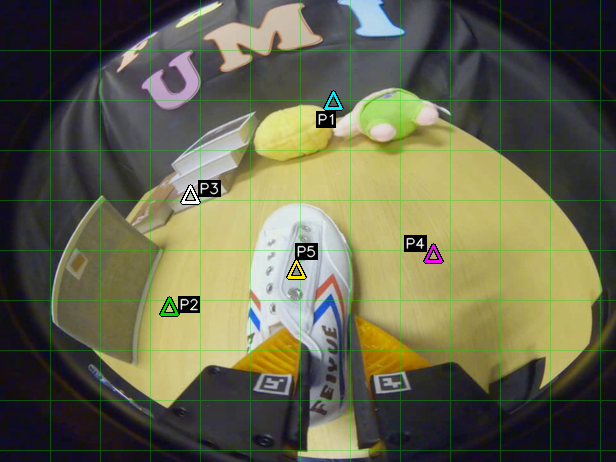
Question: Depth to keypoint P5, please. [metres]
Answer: It's about 0.153 m away.

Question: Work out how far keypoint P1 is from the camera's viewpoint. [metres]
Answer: Depth: 0.654 m.

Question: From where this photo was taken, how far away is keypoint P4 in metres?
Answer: I'd say 0.180 m.

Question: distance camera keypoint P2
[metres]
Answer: Roughly 0.255 m from the viewpoint.

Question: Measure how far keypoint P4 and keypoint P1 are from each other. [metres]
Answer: About 0.766 m apart.

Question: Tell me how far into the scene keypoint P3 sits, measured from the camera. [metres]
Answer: About 0.416 m.

